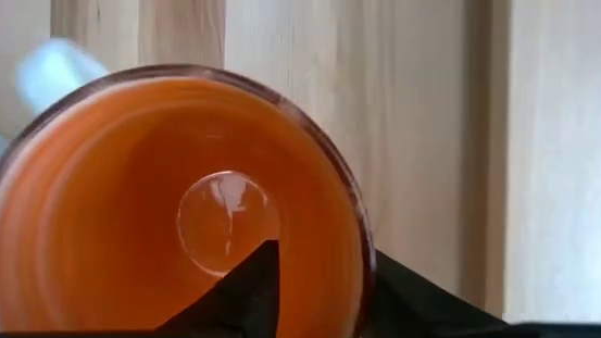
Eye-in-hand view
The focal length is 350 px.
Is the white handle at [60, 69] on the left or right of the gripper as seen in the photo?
left
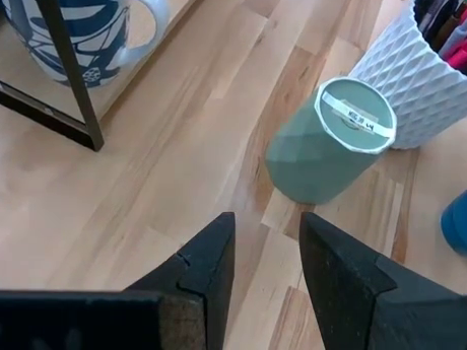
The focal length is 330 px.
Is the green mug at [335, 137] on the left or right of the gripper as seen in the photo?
right
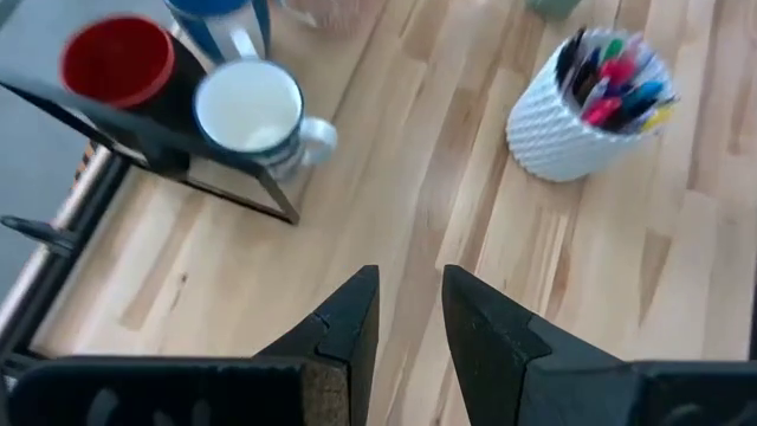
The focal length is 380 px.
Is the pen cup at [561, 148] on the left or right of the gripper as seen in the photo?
right
